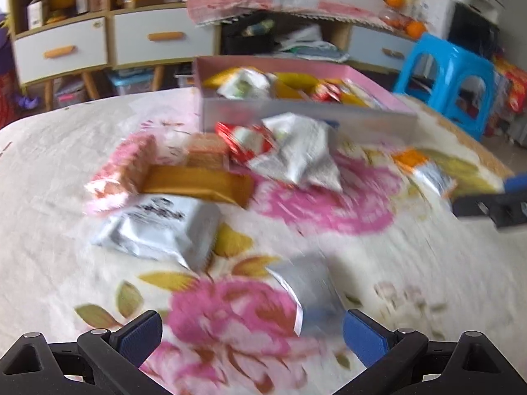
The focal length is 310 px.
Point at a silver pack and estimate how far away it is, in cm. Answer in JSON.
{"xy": [310, 290], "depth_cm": 16.8}
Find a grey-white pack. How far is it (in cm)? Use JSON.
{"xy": [299, 152], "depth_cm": 23.3}
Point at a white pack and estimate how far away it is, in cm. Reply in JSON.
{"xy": [159, 226], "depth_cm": 19.6}
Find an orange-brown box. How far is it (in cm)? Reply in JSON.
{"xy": [196, 185], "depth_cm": 23.7}
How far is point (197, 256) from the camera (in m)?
0.191
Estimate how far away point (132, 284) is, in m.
0.181
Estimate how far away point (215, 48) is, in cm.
97.8
